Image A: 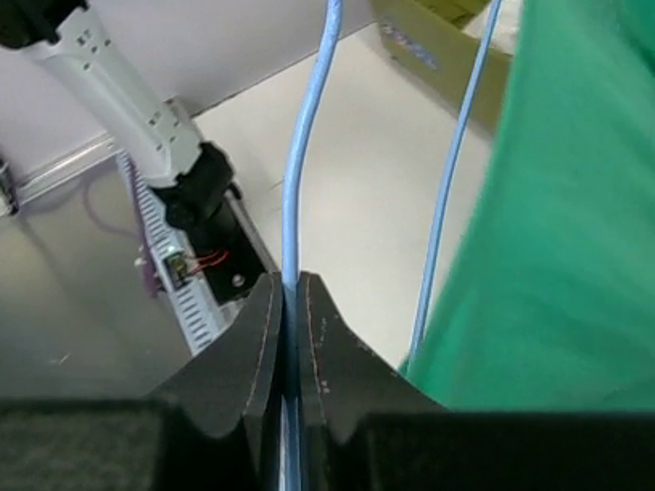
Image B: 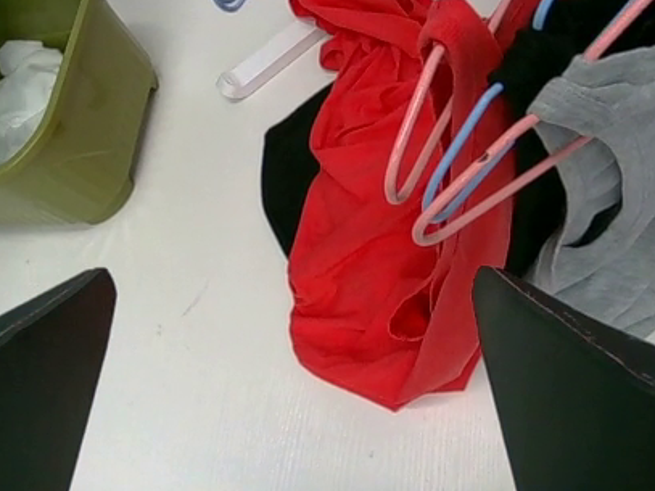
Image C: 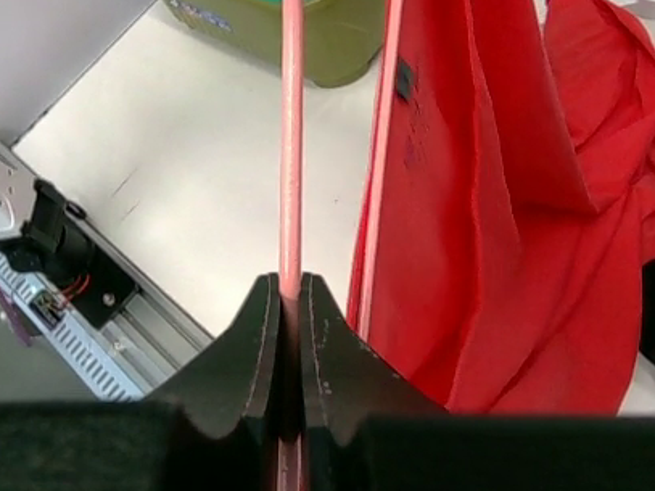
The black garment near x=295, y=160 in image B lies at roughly 25.6 inches from the camera.
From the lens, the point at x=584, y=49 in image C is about 26.6 inches away.
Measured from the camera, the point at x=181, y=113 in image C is 32.4 inches away.
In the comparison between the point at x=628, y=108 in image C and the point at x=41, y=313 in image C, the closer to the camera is the point at x=628, y=108 in image C.
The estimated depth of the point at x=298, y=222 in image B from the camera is 24.1 inches.
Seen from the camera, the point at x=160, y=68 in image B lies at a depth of 30.2 inches.
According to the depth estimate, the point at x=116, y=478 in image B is 23.3 inches from the camera.
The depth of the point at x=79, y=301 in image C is 28.5 inches.
